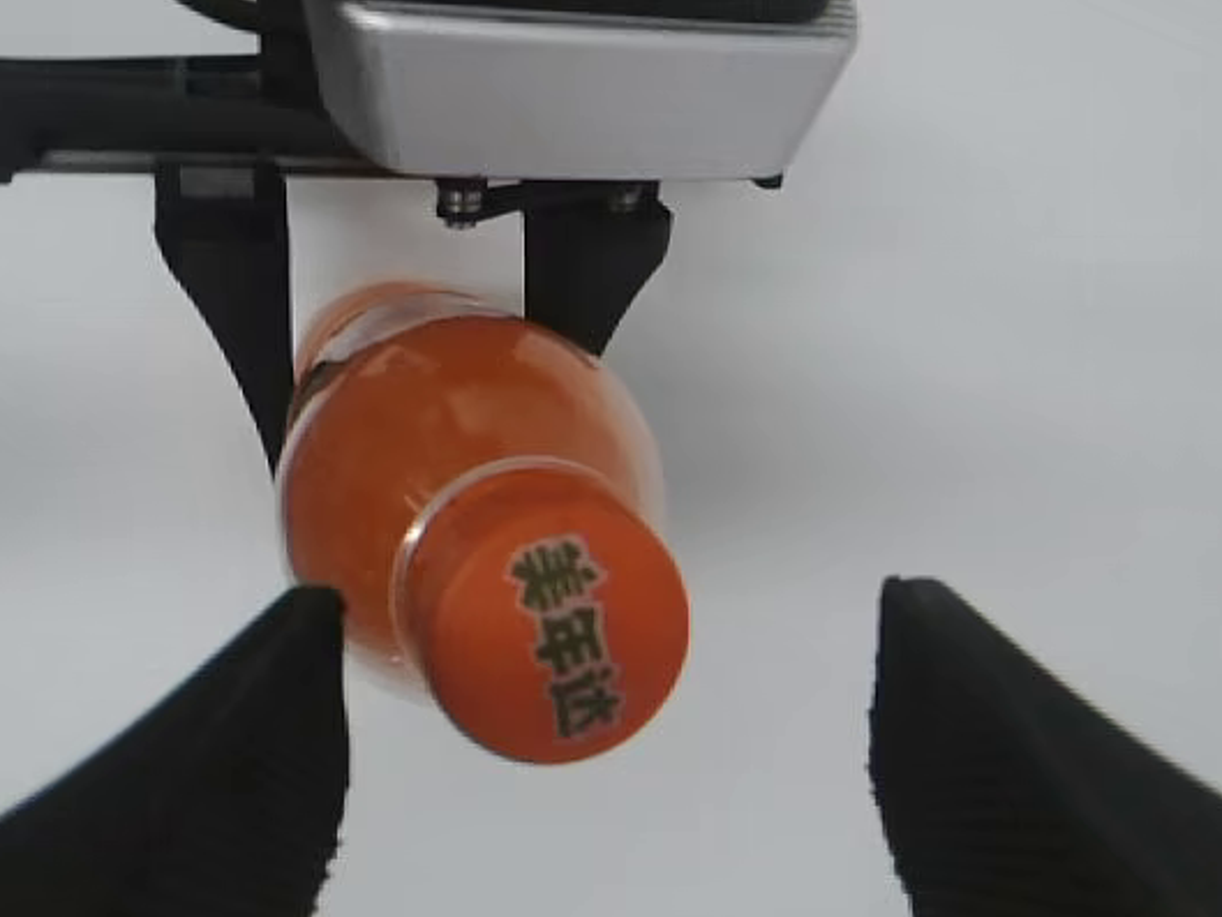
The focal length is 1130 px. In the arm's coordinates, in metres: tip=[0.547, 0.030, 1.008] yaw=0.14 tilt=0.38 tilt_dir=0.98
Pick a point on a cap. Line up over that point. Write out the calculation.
Cap: pixel (562, 643)
Where the gripper would land: (620, 673)
Gap right in the picture: about -0.007 m
Gap up in the picture: about 0.005 m
Picture right, in the arm's axes = (cos(yaw), sin(yaw)) = (cos(0.14), sin(0.14)) = (0.990, 0.140)
Picture up, in the arm's axes = (-sin(yaw), cos(yaw)) = (-0.140, 0.990)
Move = gap right * picture right + gap up * picture up = -0.007 * (0.990, 0.140) + 0.005 * (-0.140, 0.990) = (-0.008, 0.004) m
New position = tip + move = (0.547, 0.030) + (-0.008, 0.004) = (0.539, 0.034) m
Distance to move = sqrt((-0.008)^2 + 0.004^2) = 0.009 m
Lined up to begin with (within 0.02 m)? 0.009 < 0.02, so yes
